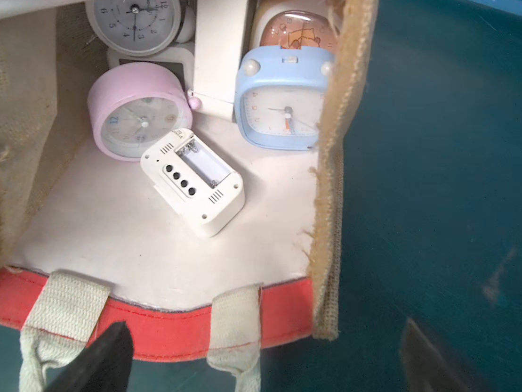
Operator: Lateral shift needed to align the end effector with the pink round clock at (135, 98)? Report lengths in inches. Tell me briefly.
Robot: That's 4.0 in left.
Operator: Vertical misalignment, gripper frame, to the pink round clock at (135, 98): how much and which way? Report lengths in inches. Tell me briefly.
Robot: Looks like 0.9 in up.
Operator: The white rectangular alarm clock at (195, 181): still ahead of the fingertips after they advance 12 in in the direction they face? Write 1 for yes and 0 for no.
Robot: 0
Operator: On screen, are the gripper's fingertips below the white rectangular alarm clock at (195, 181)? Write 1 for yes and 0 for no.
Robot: 1.
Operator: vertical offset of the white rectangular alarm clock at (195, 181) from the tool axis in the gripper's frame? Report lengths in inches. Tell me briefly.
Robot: Move the gripper 1.2 in down.
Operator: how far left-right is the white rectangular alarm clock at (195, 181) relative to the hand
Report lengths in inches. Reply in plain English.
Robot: Roughly 2.1 in left for the white rectangular alarm clock at (195, 181).
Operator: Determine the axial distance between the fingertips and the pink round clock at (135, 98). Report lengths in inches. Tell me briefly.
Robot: Still 7.5 in.
